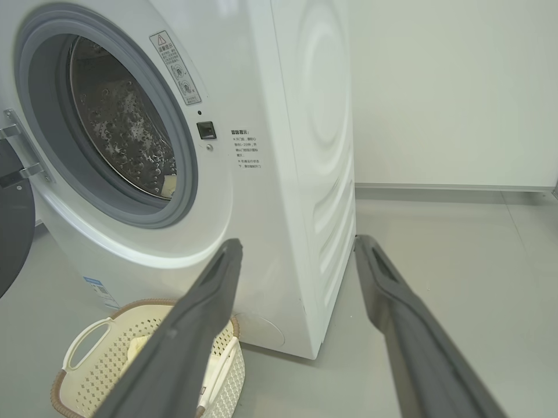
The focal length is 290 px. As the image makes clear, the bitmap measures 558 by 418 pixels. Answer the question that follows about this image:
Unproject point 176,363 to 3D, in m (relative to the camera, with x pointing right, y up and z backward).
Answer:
(-0.022, -0.034, -0.065)

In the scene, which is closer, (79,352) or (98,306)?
(79,352)

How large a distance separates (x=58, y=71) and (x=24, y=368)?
696 millimetres

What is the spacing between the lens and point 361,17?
77.4 centimetres

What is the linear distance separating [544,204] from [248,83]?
108.9 centimetres

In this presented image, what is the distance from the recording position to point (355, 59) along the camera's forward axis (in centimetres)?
83.3

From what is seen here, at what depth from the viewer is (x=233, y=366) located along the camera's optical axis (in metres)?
0.49

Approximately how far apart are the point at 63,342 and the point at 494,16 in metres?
1.39

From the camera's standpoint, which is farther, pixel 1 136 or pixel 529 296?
pixel 529 296

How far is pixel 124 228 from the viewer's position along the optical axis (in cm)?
58.2

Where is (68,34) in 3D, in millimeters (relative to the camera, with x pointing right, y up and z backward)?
(-308, 256, -426)

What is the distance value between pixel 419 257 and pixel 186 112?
0.71m

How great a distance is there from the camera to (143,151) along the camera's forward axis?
61.8 centimetres

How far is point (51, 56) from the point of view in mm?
457

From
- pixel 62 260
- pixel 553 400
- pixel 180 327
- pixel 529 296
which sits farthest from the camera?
pixel 62 260

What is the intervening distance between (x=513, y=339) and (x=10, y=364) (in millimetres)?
1163

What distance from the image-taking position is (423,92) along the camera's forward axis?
817 millimetres

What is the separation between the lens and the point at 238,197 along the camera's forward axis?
391 millimetres

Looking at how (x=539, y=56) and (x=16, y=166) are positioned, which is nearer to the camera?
(x=16, y=166)

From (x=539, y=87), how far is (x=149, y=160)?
1022 millimetres

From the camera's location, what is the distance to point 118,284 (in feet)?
2.24

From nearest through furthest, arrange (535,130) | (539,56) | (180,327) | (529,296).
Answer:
(180,327) → (529,296) → (539,56) → (535,130)

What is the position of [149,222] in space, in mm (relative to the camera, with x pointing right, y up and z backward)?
(-230, -25, -533)
